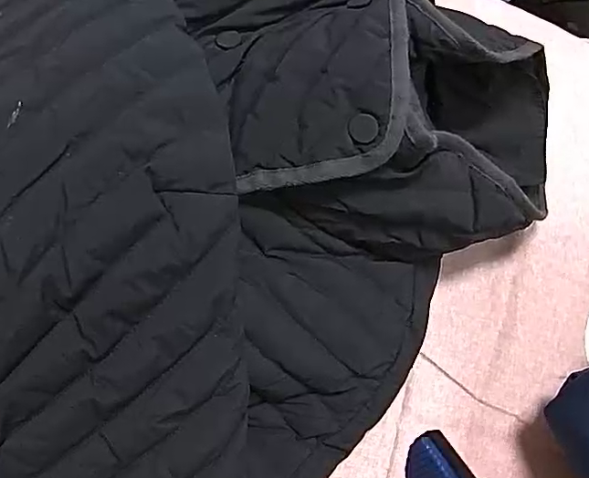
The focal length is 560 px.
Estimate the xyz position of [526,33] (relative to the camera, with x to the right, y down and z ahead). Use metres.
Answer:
(0.223, -0.193, 0.473)

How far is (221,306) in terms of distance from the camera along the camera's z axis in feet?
0.83

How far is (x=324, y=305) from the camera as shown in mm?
321

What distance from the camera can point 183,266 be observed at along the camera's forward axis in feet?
0.78

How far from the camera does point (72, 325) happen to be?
0.23 m

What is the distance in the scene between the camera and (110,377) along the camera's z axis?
0.776ft

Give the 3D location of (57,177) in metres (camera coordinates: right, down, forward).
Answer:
(-0.098, -0.027, 0.219)

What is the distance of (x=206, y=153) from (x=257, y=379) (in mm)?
136

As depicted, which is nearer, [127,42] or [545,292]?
[127,42]

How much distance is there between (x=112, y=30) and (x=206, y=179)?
0.279 feet

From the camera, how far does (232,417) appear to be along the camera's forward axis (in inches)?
10.17

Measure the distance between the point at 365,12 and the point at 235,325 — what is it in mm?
188

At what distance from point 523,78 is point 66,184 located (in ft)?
1.08

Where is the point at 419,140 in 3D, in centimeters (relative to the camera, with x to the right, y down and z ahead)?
(6.8, -5.3, 29.4)

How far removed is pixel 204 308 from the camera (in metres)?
0.25

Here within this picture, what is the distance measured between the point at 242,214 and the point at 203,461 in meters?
0.13

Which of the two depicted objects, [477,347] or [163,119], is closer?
[163,119]

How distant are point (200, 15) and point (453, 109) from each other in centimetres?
19.8

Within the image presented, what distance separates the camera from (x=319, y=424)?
32.6 cm

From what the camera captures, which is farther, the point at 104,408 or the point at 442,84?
the point at 442,84

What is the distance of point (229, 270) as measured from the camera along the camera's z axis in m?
0.25
